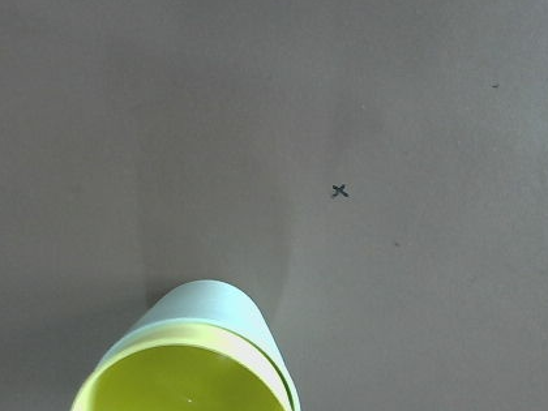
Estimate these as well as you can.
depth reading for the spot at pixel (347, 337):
30cm
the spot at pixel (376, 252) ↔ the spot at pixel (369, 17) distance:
11cm
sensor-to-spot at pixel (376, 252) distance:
29cm
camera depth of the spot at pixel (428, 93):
28cm
